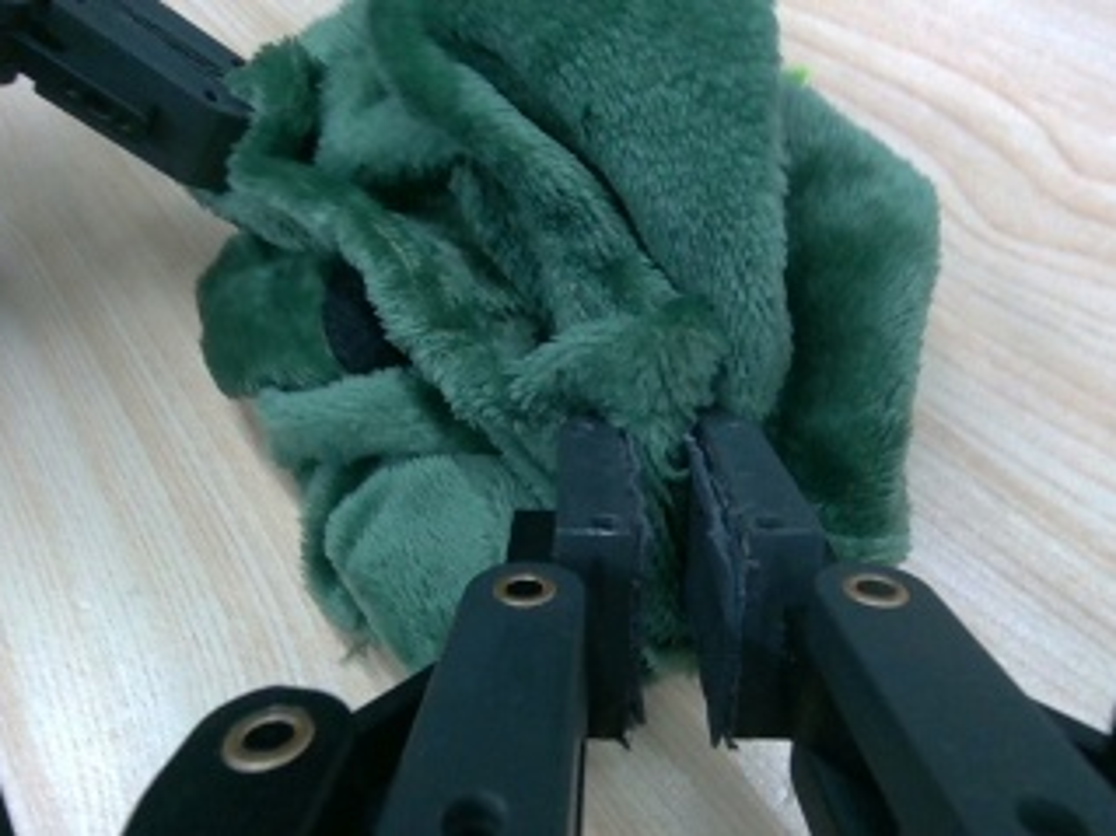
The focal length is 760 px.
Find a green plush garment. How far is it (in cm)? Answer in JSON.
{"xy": [631, 243], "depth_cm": 10.2}
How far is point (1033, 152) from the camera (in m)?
0.173
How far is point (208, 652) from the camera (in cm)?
14.6
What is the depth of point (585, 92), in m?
0.098
